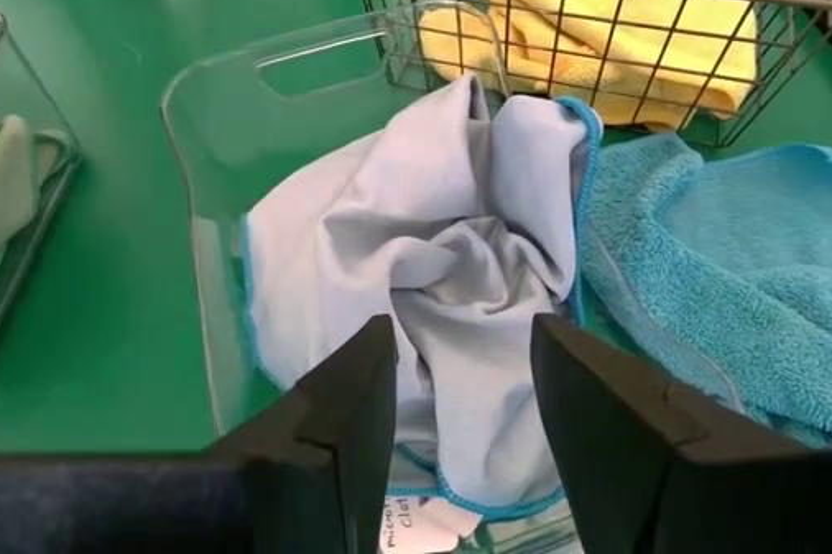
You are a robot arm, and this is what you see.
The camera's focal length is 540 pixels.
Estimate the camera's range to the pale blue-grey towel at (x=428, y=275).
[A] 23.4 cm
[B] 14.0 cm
A
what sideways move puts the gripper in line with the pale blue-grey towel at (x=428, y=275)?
0.3 cm left
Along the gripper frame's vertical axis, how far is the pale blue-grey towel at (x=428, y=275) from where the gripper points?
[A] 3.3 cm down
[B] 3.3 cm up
A
